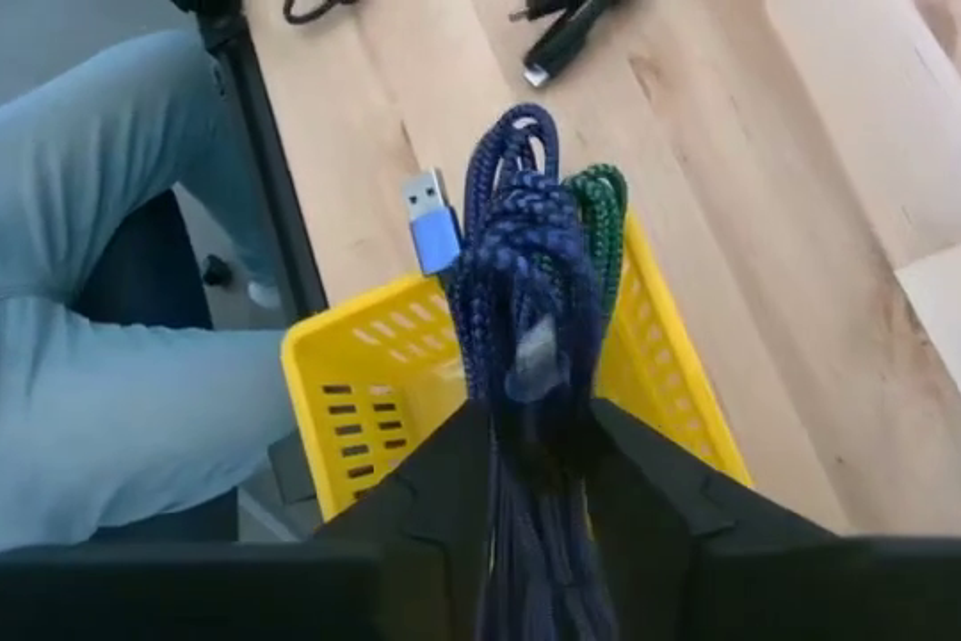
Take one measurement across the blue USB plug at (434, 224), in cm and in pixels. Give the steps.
Real span ≈ 2.7 cm
Opposite edges: (422, 176), (445, 267)
Apparent span = √((445 − 422)² + (267 − 176)²) = 94 px
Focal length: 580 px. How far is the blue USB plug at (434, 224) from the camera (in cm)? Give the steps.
Depth = focal length × real span ÷ apparent span = 580 × 2.7 ÷ 94 = 16.7 cm
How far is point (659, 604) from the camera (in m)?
0.07
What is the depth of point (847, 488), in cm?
18.3
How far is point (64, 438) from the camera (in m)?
0.55
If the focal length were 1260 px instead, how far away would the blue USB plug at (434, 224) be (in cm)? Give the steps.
Depth = focal length × real span ÷ apparent span = 1260 × 2.7 ÷ 94 = 36.2 cm
